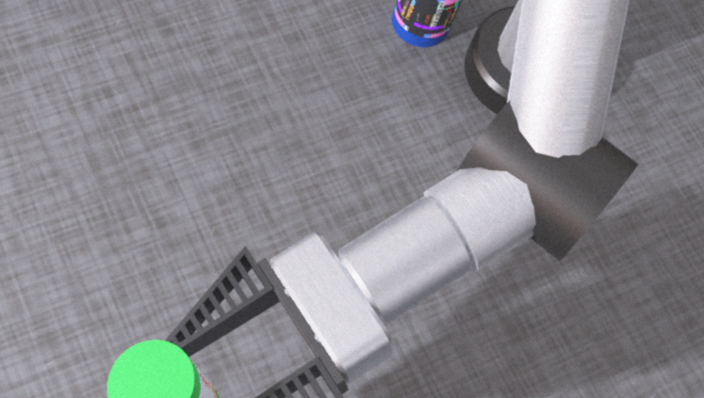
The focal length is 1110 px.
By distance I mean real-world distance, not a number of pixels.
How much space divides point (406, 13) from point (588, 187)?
13.04 inches

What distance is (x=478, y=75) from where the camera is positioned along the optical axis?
913mm

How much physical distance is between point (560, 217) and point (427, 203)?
0.078 metres

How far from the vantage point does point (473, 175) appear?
65.3cm

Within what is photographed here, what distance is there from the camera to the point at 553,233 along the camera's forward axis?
25.63 inches

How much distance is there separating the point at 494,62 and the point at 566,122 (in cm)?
28.9

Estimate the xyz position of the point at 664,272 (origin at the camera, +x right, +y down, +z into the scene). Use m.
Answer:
(0.252, 0.059, 0.893)

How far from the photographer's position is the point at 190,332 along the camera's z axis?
0.664 metres

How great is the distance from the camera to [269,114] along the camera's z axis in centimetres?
89.7

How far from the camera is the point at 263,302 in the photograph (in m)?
0.660

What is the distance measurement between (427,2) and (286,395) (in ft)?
1.287

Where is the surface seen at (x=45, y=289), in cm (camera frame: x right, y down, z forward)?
(-22.3, 6.6, 80.5)

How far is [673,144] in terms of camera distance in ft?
3.109

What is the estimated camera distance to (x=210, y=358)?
80.3cm

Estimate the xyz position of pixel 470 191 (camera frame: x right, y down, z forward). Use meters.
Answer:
(0.069, -0.004, 0.646)

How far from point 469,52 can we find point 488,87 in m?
0.039

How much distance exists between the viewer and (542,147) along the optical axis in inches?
25.21
